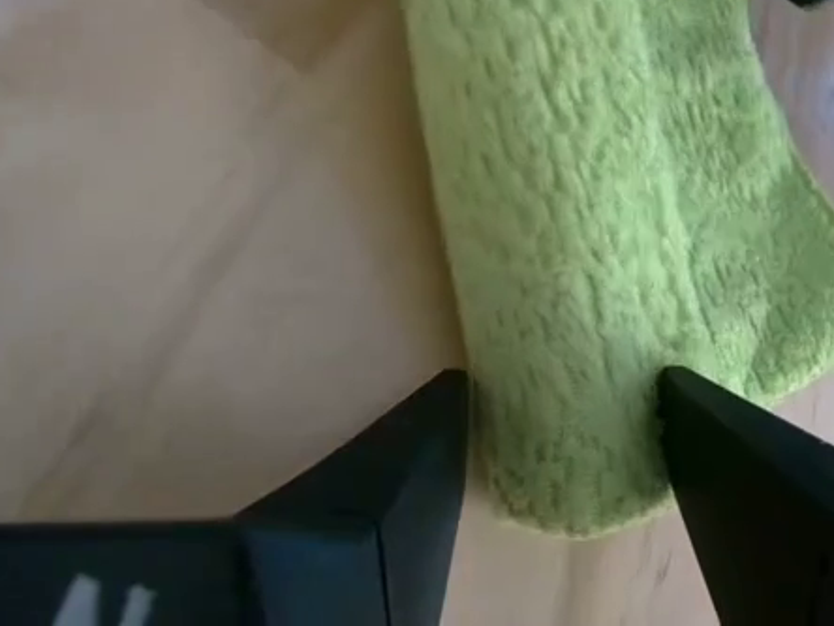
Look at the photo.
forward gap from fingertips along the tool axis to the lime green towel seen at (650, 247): 12 mm
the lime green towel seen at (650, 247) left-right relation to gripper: right
